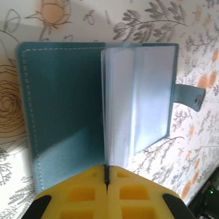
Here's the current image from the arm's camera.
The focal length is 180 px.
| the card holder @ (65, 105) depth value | 10.6 cm |
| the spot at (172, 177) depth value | 27.7 cm |
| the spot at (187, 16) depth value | 18.9 cm |
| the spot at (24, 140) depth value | 10.1 cm |
